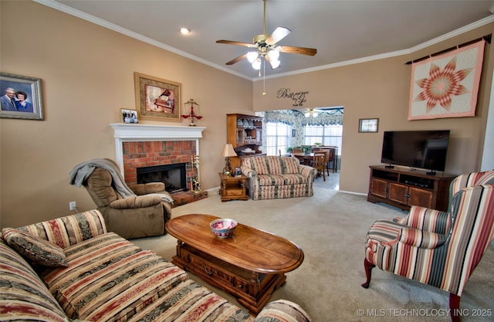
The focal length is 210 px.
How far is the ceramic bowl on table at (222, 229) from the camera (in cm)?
185.8
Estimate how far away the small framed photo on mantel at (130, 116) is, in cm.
344.6
